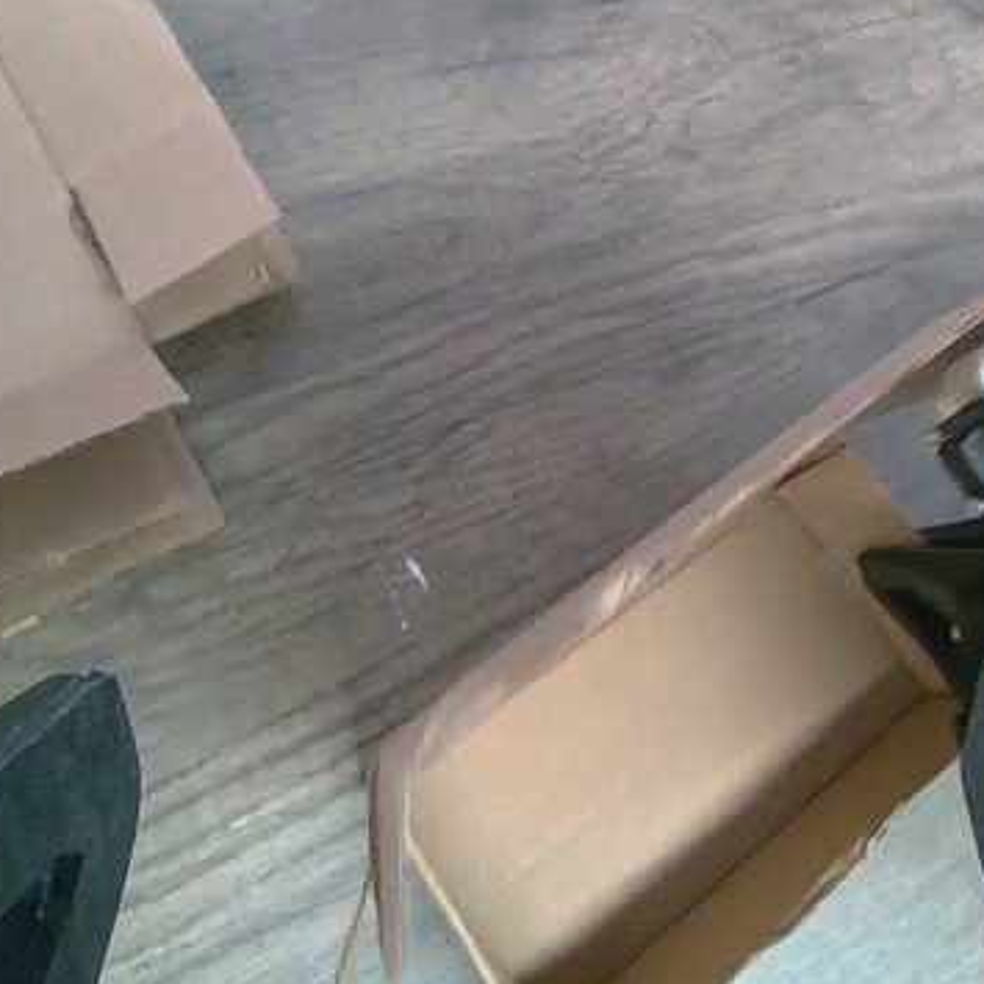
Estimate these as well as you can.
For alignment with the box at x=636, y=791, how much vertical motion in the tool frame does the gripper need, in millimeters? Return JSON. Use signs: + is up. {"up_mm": -214}
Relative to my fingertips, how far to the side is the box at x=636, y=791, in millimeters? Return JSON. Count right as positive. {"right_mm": 29}
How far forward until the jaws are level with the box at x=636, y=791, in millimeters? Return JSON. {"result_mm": 189}
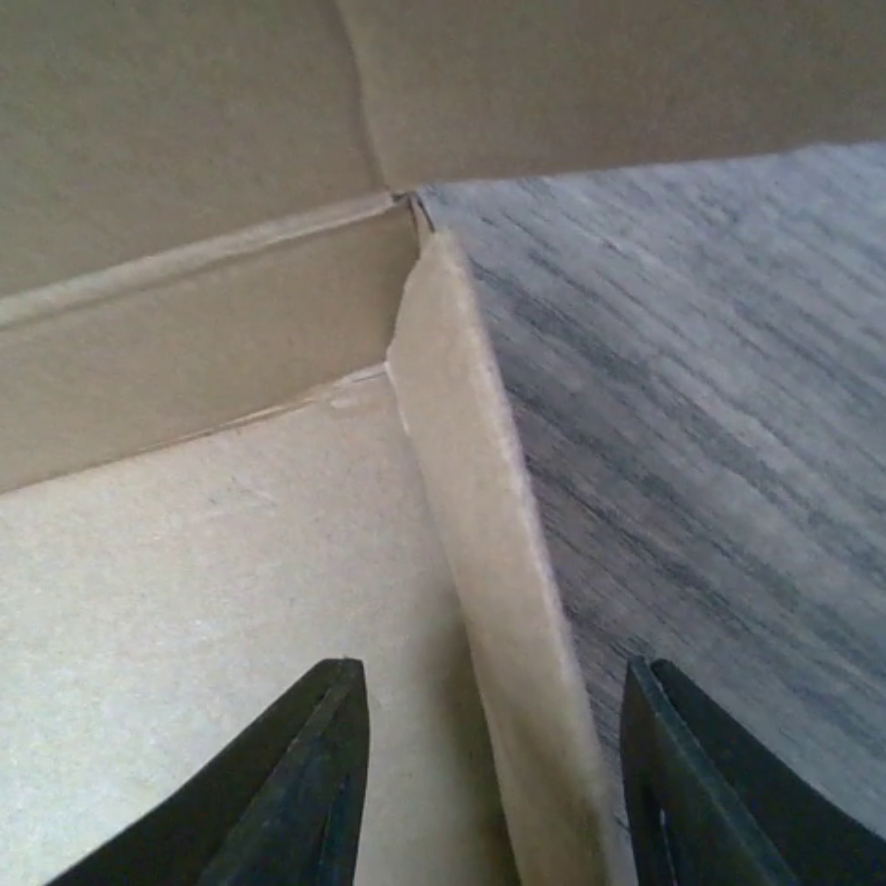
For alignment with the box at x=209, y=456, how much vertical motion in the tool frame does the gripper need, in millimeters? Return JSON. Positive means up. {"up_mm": 19}
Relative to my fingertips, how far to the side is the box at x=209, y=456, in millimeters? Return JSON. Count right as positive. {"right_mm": -47}
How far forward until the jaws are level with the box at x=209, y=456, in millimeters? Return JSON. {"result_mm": 35}
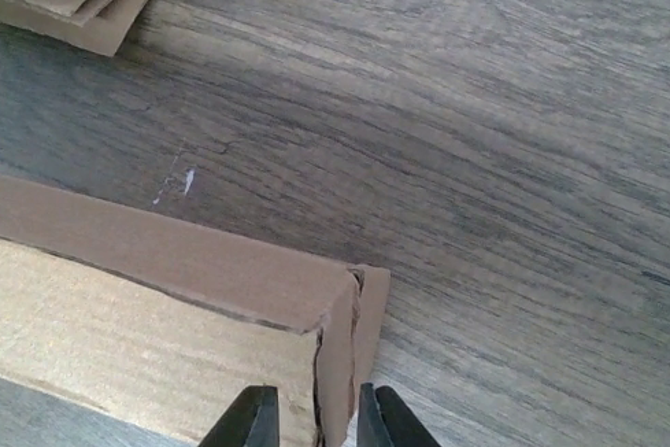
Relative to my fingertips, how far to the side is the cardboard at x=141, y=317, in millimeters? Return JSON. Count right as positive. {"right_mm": -42}
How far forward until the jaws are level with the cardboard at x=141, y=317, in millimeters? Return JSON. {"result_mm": 35}
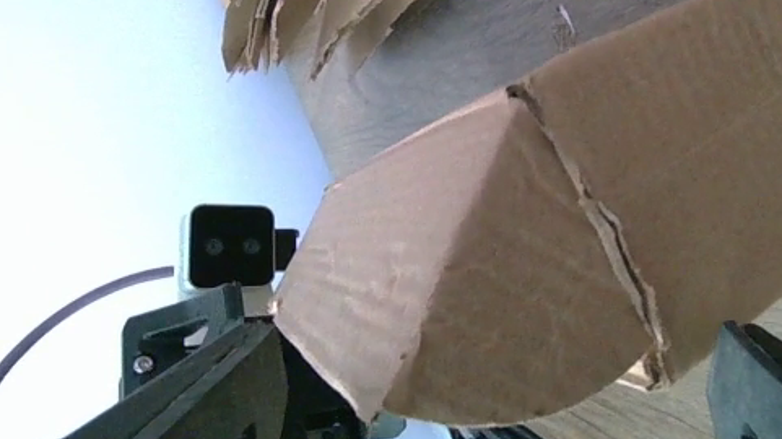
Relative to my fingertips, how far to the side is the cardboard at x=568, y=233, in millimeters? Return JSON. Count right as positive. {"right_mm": 10}
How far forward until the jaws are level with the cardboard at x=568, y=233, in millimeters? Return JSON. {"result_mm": 5}
